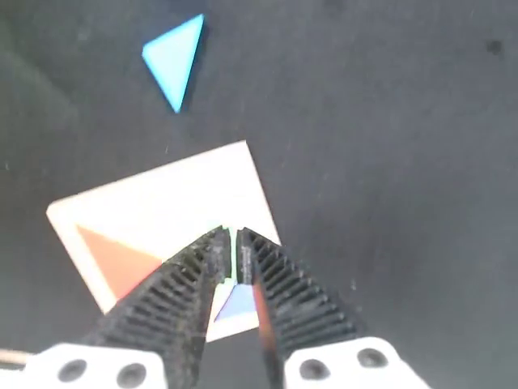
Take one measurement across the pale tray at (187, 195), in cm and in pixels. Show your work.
True size ≈ 12.9 cm
Edges: (72, 260), (260, 185)
Size in pixels = √((260 − 72)² + (260 − 185)²) = 202 px
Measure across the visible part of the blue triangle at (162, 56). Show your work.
True size ≈ 2.8 cm
Edges: (142, 51), (192, 64)
Size in pixels = √((192 − 142)² + (64 − 51)²) = 52 px
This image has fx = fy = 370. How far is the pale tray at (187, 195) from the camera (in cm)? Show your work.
Depth = focal length × true size ÷ size in pixels = 370 × 12.9 ÷ 202 = 23.6 cm
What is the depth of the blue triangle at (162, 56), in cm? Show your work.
Depth = focal length × true size ÷ size in pixels = 370 × 2.8 ÷ 52 = 19.9 cm
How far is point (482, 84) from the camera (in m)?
0.232
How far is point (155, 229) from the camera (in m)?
0.234
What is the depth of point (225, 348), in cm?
27.2
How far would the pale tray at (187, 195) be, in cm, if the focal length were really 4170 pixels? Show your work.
Depth = focal length × true size ÷ size in pixels = 4170 × 12.9 ÷ 202 = 266.3 cm
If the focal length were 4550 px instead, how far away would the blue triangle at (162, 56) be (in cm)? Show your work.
Depth = focal length × true size ÷ size in pixels = 4550 × 2.8 ÷ 52 = 245.0 cm
